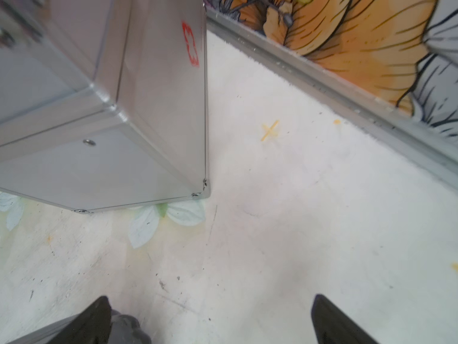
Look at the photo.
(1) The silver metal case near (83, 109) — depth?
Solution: 8.2 cm
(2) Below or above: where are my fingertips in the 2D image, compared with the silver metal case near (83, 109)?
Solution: below
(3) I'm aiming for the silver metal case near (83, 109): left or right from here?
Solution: left
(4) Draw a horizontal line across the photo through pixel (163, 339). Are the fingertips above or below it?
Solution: above
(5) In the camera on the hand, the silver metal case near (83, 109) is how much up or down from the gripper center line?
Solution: up 7.8 cm
